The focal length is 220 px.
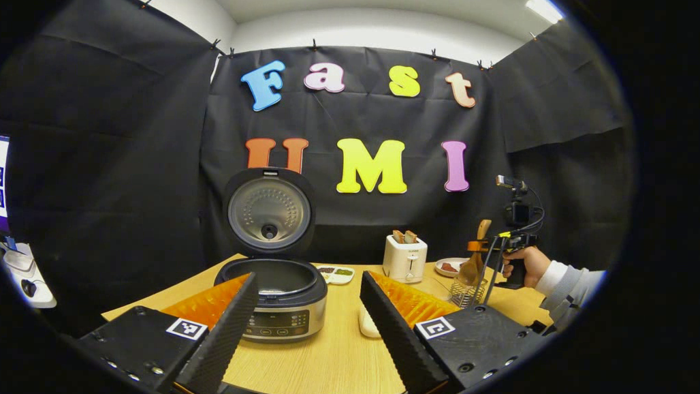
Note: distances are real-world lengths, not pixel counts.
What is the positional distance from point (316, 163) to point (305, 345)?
2.853 feet

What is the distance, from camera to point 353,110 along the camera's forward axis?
1043 mm

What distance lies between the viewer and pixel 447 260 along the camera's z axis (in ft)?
2.855

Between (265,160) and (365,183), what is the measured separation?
1.666 feet

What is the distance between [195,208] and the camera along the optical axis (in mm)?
885

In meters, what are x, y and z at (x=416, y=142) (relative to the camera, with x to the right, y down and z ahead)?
(0.357, -0.313, 1.072)

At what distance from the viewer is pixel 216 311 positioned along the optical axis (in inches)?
3.26

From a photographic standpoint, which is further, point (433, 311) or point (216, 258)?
point (216, 258)

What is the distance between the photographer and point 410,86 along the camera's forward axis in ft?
3.493

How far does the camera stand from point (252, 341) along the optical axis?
0.929 feet

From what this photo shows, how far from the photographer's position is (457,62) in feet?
3.521

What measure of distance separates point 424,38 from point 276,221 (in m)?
1.782

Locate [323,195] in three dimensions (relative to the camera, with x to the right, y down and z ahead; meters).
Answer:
(-0.123, -0.005, 1.019)

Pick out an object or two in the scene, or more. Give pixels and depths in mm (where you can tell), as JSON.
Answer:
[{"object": "wooden spoon", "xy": [474, 265], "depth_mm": 489}, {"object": "rice cooker", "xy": [284, 302], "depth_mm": 310}, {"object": "wire chopstick holder", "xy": [465, 291]}]

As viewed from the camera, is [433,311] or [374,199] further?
[374,199]

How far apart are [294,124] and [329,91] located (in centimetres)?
28.5

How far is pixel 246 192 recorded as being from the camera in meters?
0.444

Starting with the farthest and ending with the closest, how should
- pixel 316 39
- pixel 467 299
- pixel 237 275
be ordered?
pixel 316 39
pixel 467 299
pixel 237 275
